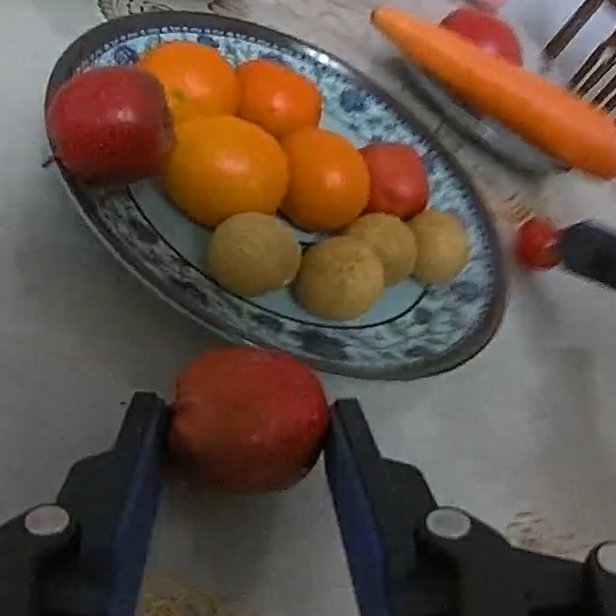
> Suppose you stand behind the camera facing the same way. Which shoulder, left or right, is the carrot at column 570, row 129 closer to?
right
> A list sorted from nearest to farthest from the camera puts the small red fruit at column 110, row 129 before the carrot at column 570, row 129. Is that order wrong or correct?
correct
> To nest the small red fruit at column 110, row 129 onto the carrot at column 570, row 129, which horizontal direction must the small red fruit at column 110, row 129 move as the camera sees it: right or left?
right
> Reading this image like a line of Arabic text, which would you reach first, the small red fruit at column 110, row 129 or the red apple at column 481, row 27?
the red apple
